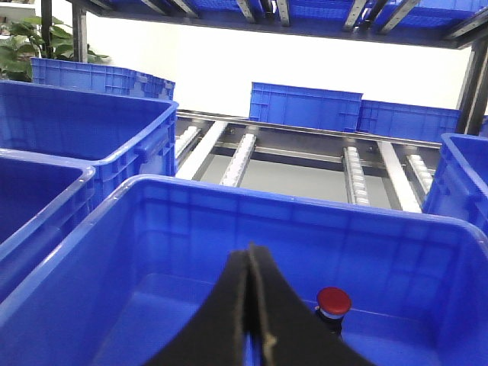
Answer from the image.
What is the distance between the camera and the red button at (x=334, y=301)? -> Approximately 43.5 cm.
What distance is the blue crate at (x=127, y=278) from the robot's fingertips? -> Approximately 42.4 cm.
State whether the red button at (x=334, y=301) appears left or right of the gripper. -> Right.
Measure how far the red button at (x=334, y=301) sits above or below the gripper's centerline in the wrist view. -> Down by 21.9 cm.
